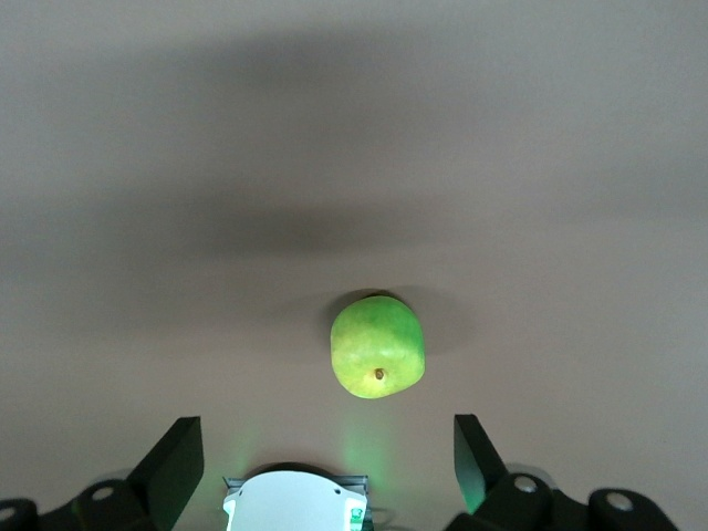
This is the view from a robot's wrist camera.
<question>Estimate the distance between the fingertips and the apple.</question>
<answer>0.164 meters</answer>
